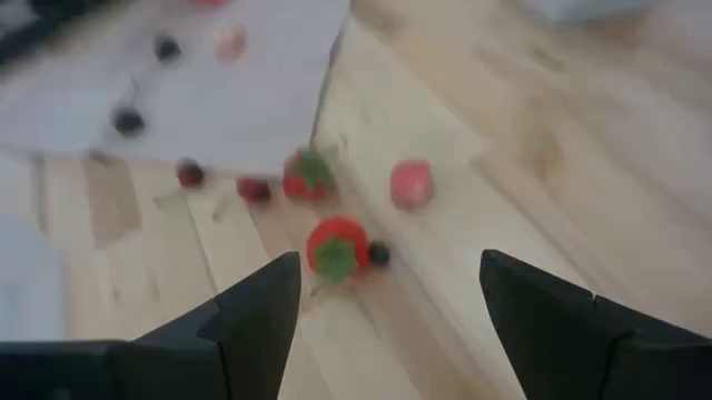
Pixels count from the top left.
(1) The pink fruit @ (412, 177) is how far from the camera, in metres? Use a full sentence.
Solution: The distance from the camera to the pink fruit @ (412, 177) is 0.24 metres.
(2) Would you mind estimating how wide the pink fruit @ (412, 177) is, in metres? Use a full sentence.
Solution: To grasp the pink fruit @ (412, 177), the gripper must open about 0.03 metres.
